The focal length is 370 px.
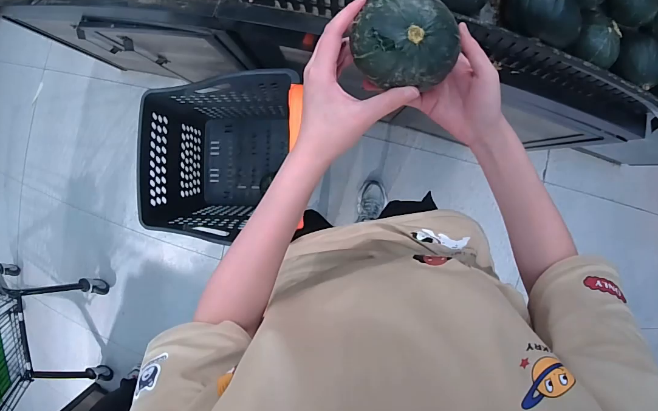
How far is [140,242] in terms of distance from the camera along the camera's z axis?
58.99 inches

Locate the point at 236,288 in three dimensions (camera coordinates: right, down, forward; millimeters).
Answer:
(-88, 80, 345)

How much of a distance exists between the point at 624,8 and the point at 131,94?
1.743m

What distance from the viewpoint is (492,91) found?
289 mm

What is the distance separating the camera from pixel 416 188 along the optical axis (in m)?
1.437

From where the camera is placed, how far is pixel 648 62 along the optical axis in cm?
36.0

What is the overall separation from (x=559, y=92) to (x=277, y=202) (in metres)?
0.537

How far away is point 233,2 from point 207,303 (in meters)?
0.449

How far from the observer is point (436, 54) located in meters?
0.261

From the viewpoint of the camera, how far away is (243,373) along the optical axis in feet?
0.851

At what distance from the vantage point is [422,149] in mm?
1432

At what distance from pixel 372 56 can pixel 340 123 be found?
0.061 meters

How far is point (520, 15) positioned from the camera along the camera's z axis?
0.389m

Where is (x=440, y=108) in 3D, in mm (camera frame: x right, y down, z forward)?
(108, -91, 339)

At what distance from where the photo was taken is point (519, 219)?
34.7 centimetres

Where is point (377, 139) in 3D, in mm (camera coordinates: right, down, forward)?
(183, -248, 1395)
